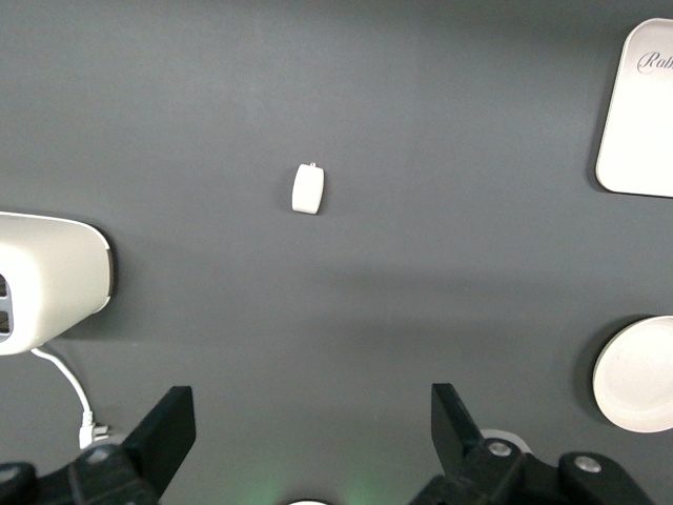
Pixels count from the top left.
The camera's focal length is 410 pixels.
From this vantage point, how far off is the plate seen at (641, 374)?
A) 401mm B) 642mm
B)
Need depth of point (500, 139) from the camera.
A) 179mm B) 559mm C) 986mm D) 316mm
B)
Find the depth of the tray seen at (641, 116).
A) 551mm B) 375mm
A)
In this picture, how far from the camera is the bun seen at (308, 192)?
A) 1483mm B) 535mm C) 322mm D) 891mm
B)
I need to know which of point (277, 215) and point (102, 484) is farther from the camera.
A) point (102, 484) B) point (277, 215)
B)
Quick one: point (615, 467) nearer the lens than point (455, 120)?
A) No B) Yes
B)
